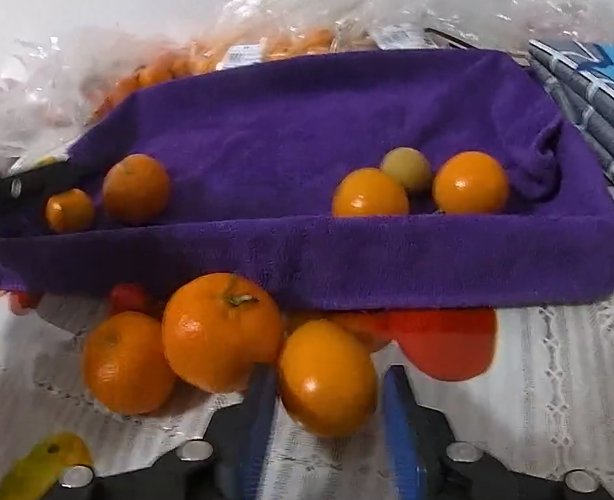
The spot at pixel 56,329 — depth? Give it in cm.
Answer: Roughly 18.5 centimeters
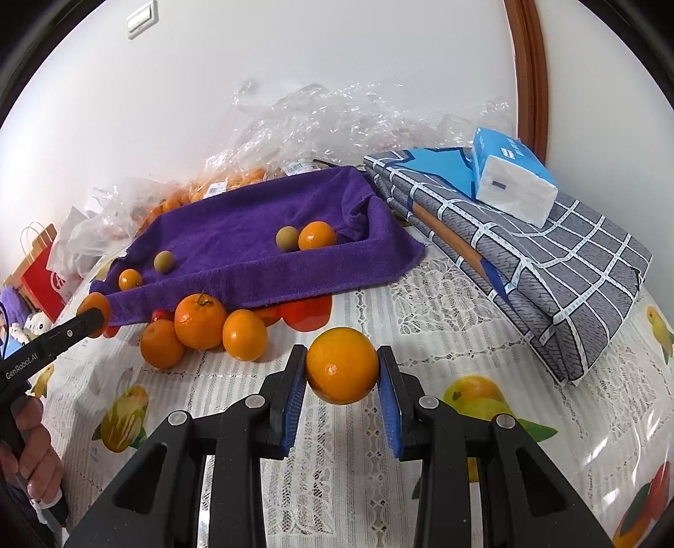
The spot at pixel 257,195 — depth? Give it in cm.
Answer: Roughly 34.6 centimeters
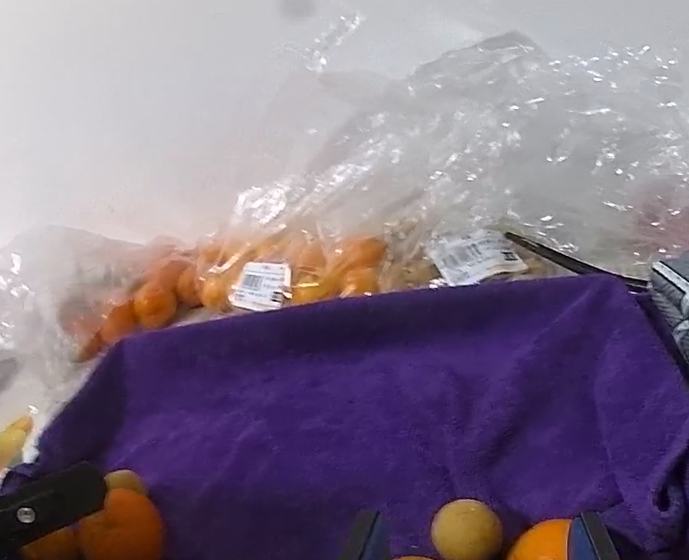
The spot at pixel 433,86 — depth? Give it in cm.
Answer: Roughly 37.9 centimeters
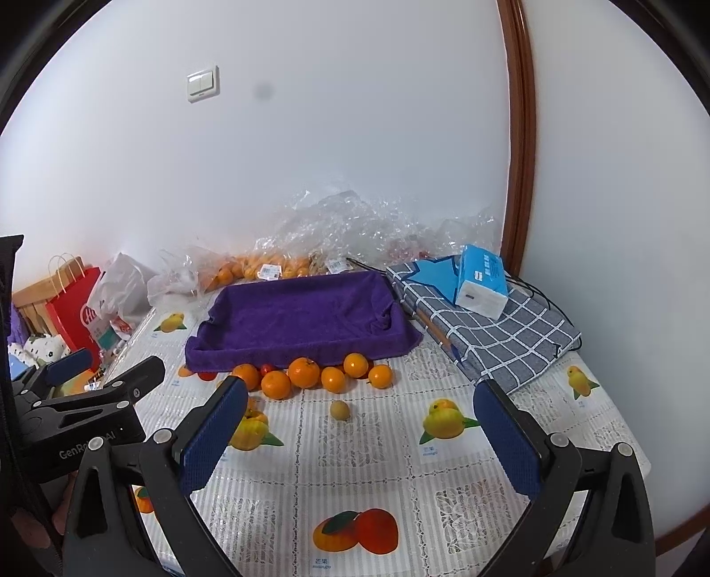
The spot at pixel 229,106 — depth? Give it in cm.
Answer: Roughly 47.9 centimeters
